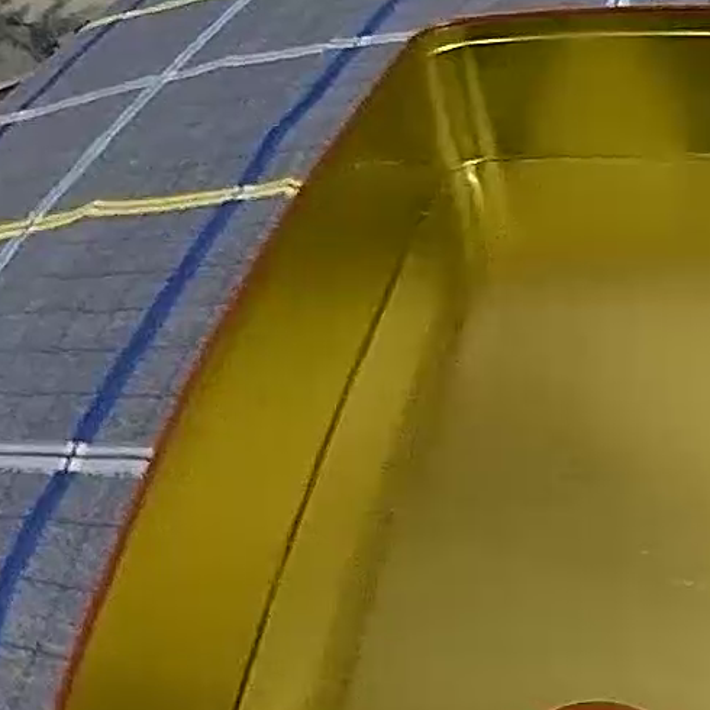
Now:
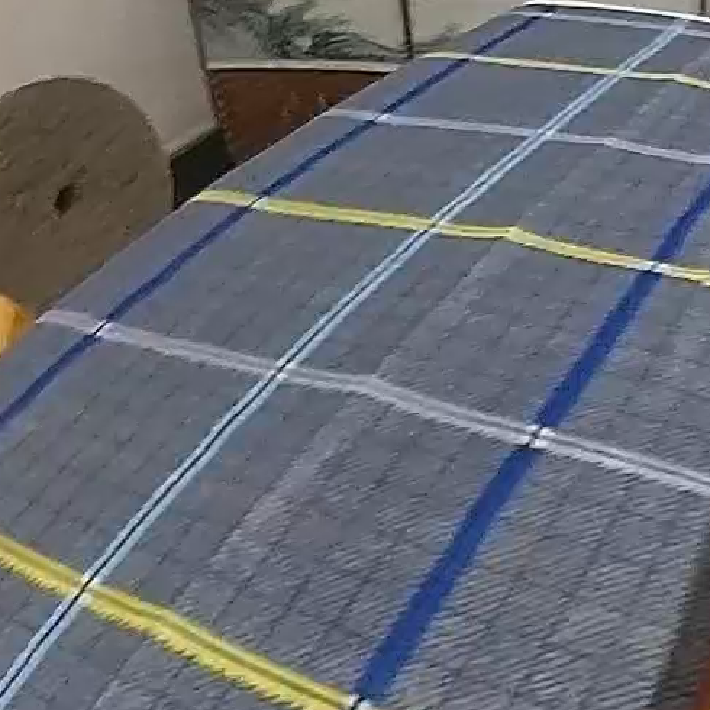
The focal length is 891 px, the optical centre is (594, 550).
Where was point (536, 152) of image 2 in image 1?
[152, 101]
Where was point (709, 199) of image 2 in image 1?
[321, 90]
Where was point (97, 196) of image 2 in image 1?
out of view
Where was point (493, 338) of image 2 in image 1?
[53, 344]
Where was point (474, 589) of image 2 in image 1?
out of view
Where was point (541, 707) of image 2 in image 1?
out of view
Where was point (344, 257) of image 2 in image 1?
out of view
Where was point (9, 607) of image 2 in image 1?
out of view
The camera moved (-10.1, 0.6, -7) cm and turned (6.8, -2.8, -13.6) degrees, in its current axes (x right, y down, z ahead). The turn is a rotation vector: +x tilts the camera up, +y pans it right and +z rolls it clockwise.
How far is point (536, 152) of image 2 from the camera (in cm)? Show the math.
In image 1: (152, 101)
Lens distortion: too large to triangulate
Estimated depth ~ 41.9 cm
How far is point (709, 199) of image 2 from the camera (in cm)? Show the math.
In image 1: (321, 90)
Lens distortion: too large to triangulate
Estimated depth ~ 38.6 cm
